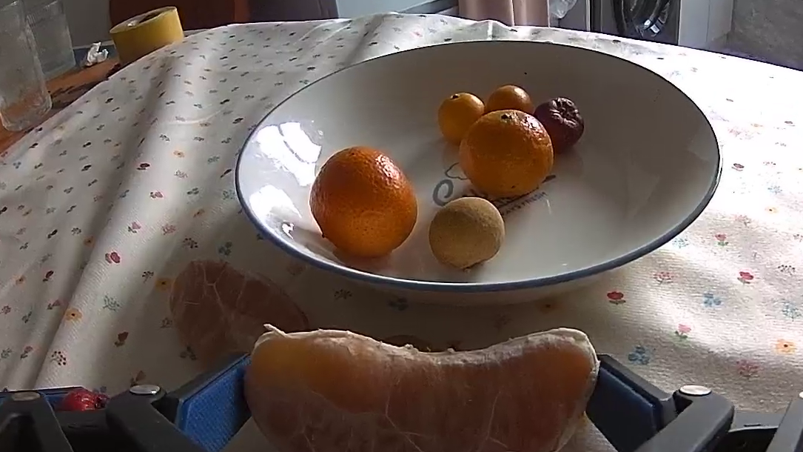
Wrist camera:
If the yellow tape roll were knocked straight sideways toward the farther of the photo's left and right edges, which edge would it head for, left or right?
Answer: Right.
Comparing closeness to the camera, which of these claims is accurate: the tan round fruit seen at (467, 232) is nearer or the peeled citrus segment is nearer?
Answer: The peeled citrus segment is nearer.
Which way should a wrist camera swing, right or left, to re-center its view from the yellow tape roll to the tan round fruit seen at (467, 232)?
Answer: Right.
